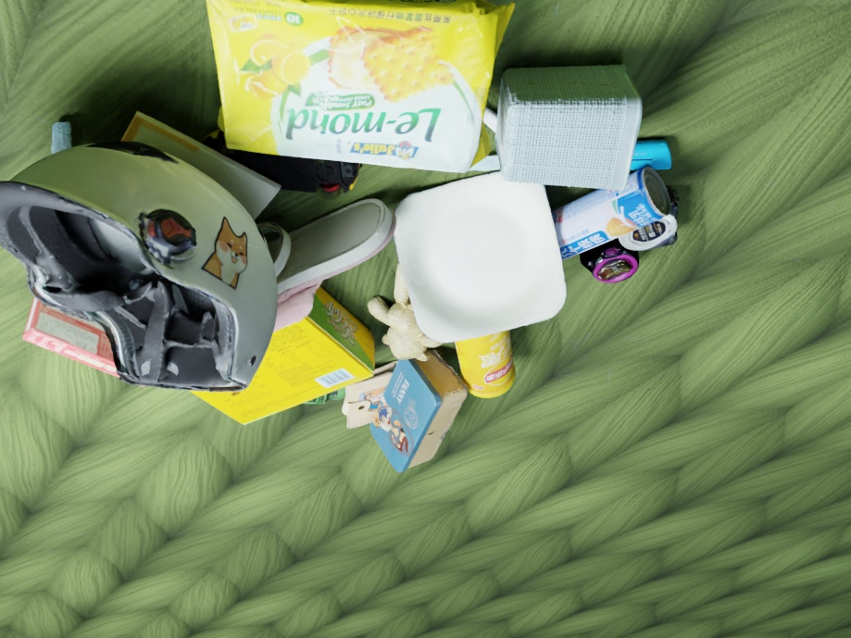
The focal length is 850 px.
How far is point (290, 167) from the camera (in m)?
0.784
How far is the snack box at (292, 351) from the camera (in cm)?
103.2
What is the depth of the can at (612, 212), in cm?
87.4
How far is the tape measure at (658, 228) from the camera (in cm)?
91.0
